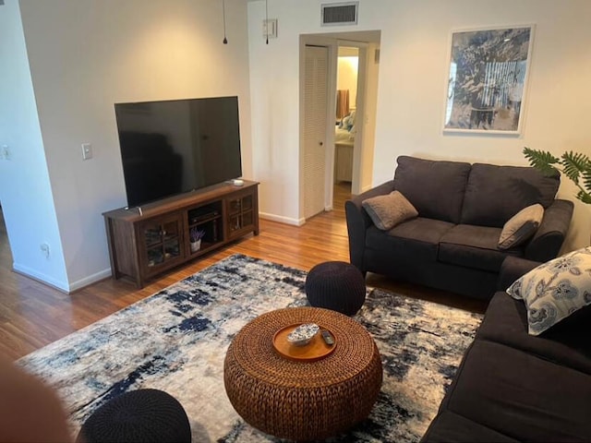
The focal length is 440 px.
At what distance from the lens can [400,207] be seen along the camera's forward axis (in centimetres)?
360

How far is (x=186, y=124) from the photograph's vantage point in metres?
3.89

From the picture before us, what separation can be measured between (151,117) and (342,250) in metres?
2.20

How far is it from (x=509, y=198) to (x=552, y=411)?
2136 millimetres

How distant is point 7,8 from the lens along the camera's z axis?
9.78ft

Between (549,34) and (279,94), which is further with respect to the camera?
(279,94)

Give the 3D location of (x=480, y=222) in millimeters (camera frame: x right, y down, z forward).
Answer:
(1513, 11, 3562)

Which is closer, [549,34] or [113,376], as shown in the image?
[113,376]

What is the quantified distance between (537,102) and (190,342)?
130 inches

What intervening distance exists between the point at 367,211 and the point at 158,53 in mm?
2321

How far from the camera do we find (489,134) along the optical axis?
3.85 metres

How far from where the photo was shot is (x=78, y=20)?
3.24 meters

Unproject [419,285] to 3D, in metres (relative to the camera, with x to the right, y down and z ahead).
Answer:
(1.05, 0.54, 3.68)

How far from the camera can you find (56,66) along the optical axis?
3154 millimetres

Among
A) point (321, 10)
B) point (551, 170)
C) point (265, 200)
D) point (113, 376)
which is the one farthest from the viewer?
point (265, 200)

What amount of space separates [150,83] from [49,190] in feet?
4.19

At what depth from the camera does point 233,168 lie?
4555 mm

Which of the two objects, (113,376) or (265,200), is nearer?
(113,376)

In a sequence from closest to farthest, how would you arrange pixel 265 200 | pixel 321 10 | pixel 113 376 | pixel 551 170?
pixel 113 376 → pixel 551 170 → pixel 321 10 → pixel 265 200

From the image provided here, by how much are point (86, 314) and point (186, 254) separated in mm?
1006

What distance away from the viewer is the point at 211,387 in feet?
7.88

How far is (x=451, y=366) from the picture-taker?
2.56m

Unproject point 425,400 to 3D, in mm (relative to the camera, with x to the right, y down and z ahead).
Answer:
(685, 943, 2301)
